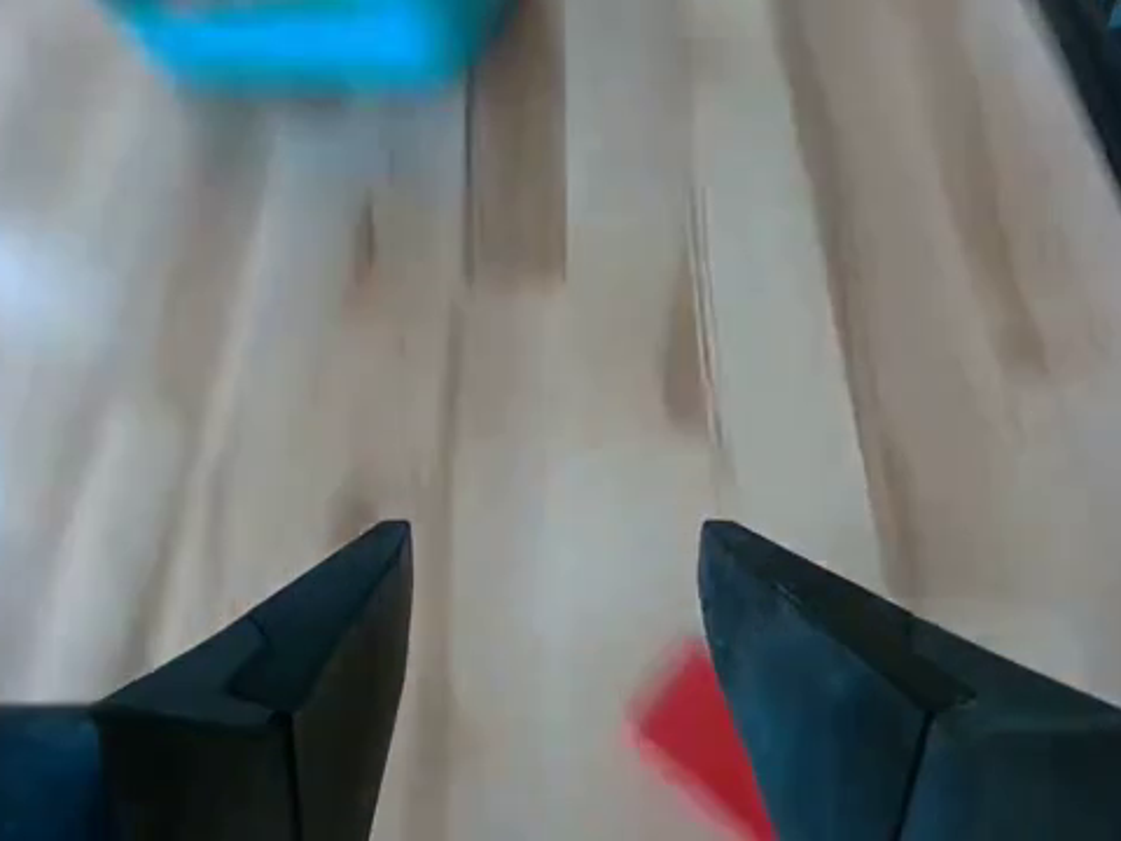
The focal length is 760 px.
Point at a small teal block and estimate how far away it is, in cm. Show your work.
Position in the image: (286, 45)
Endpoints: (143, 46), (479, 46)
Size in pixels = 479 - 143 = 336 px
True size ≈ 15.8 cm
Distance = focal length * true size / size in pixels = 760 * 15.8 / 336 = 35.7 cm
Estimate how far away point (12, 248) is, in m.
0.347
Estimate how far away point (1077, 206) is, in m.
0.250
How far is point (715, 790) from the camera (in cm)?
18.0
